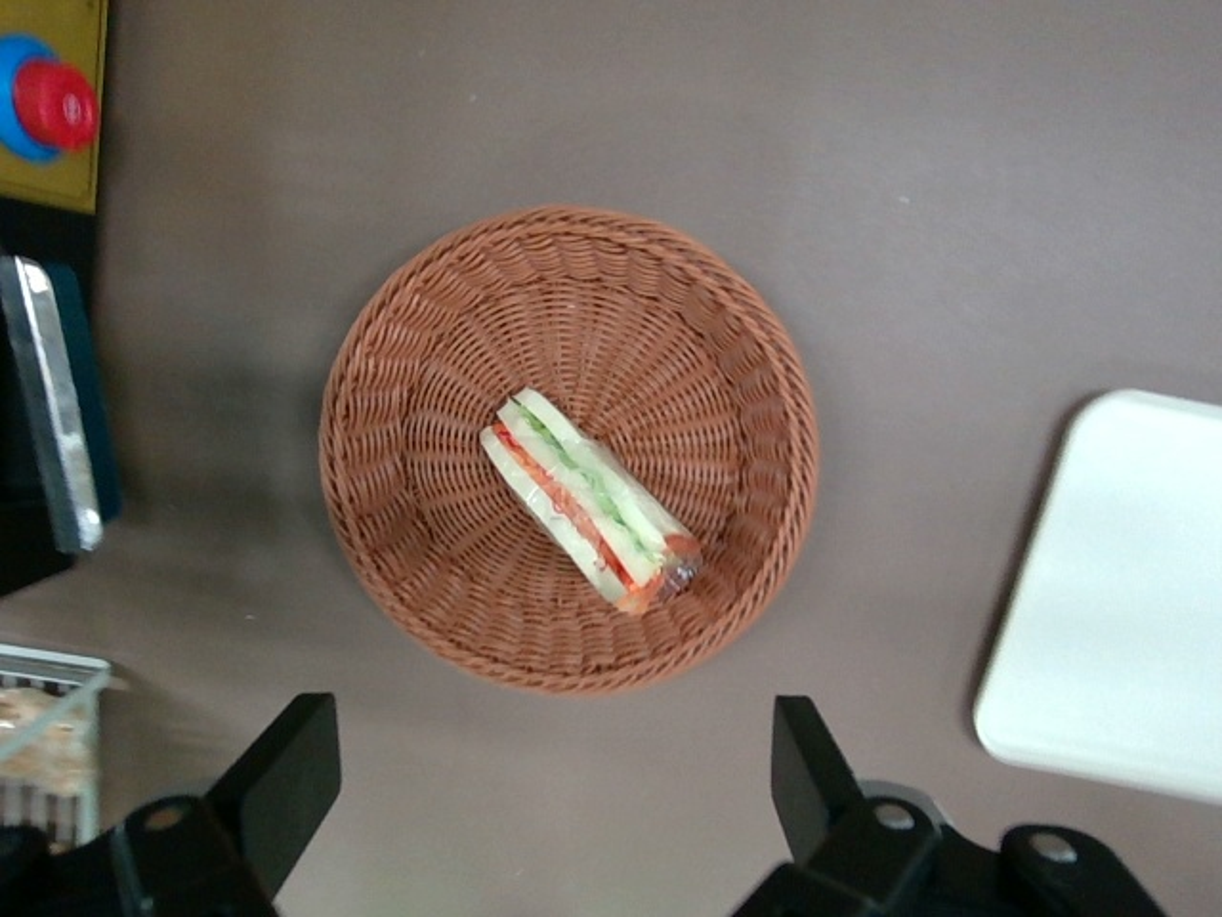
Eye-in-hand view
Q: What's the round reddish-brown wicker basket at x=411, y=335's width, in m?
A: Around 0.291 meters, I'd say.
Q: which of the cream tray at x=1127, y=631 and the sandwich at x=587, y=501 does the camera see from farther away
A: The cream tray is the farther one.
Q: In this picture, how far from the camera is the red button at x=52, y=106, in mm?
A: The depth is 375 millimeters.
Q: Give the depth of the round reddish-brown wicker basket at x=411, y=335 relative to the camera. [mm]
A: Roughly 444 millimeters.
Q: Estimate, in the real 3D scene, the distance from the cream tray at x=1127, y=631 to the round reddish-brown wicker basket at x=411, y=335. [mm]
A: Close to 512 millimeters.
